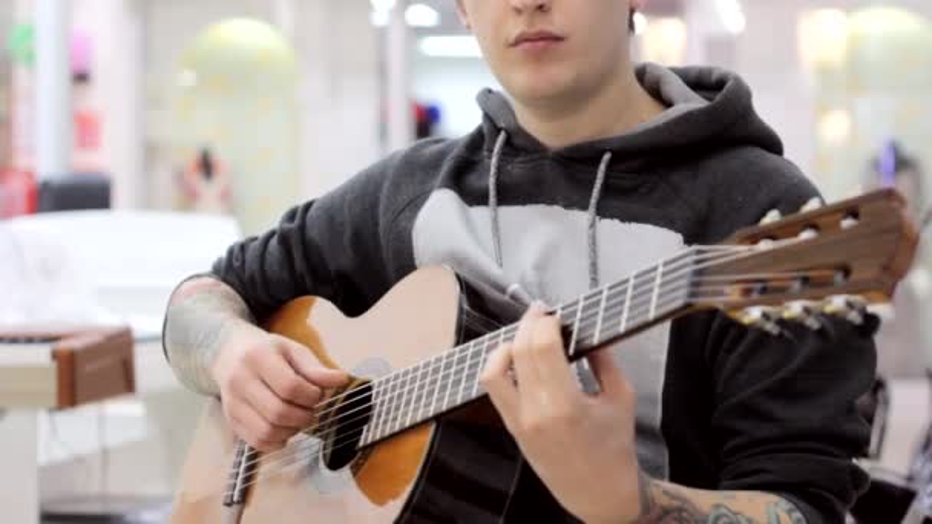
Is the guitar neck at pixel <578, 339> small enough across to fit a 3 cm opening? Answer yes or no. no
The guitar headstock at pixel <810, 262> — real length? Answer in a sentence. At its longest, the guitar headstock at pixel <810, 262> measures roughly 199 mm.
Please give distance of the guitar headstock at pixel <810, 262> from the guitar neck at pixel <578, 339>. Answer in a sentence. As the crow flies, the guitar headstock at pixel <810, 262> to the guitar neck at pixel <578, 339> is 252 mm.
